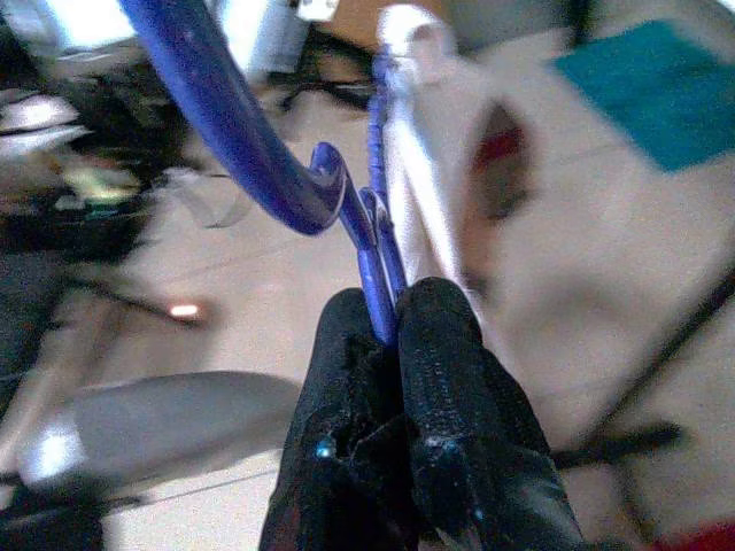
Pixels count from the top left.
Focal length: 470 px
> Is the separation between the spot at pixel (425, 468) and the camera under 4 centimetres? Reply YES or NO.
NO
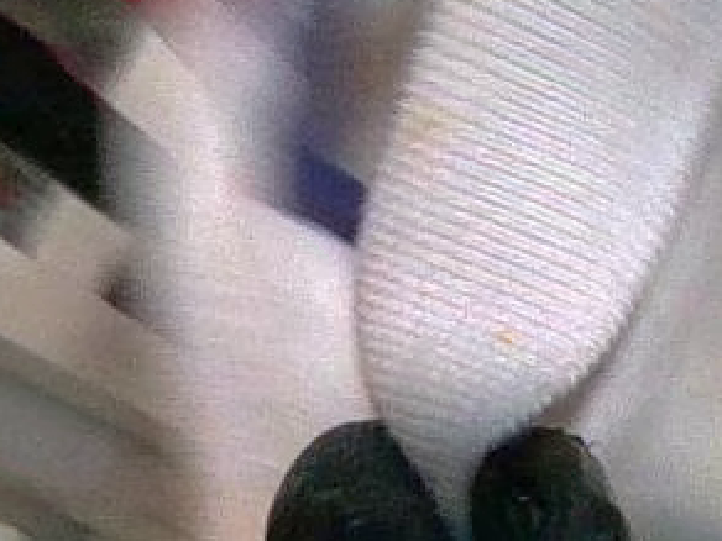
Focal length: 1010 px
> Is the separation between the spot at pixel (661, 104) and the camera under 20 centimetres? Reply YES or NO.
YES
